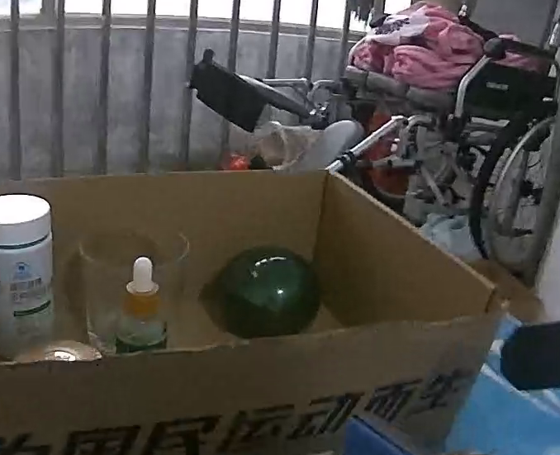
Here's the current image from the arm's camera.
Prompt: What's the difference between how far the point at <217, 35> is and how far the point at <324, 219> is from the camera (feet)?
Response: 5.1 ft.

Prompt: What's the difference between how far the point at <121, 88> is and how far the point at <208, 236> is from the camera (feet)?
Response: 5.1 ft.

Prompt: What's the difference between how far the point at <324, 42> is and how far the point at <400, 154> is from the camera (feet)?
Response: 2.5 ft.

Prompt: How far does the point at <121, 88> sit from the point at <324, 42> (feet)?
Response: 2.6 ft.

